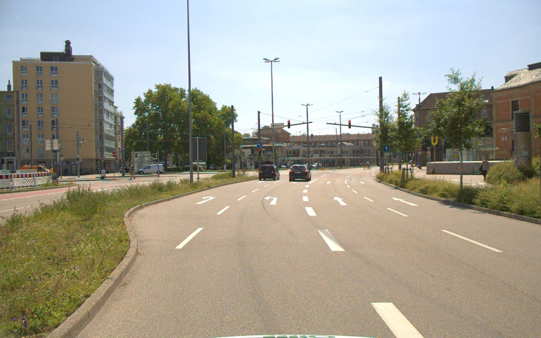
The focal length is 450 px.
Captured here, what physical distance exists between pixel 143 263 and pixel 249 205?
10.6 meters

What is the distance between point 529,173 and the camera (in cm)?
2675

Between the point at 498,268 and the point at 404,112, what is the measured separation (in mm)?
25965

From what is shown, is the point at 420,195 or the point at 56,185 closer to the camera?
the point at 420,195

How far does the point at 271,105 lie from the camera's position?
5924cm

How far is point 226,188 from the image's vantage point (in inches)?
1169

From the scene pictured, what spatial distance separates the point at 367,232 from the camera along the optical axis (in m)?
10.6

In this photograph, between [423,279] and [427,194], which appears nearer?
[423,279]

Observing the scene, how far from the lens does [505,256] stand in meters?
7.94

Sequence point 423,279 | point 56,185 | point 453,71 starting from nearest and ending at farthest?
point 423,279 < point 453,71 < point 56,185

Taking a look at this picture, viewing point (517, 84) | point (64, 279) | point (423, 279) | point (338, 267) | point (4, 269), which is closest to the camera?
point (64, 279)

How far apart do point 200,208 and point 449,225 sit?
849 centimetres

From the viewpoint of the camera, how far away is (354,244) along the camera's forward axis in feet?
30.0

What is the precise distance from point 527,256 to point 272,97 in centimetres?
5251

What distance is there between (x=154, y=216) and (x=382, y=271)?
28.8 ft

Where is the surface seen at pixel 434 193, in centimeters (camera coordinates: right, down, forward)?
(762, 125, 2167)

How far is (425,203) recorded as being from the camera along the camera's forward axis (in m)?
19.1

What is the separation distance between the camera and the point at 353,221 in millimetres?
13003

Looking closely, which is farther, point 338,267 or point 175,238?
point 175,238

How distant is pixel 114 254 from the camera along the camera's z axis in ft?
23.3

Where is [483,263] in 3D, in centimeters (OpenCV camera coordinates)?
(339, 150, 738)

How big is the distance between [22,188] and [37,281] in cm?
2788

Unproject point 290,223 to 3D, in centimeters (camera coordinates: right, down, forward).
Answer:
(44, 150, 1259)
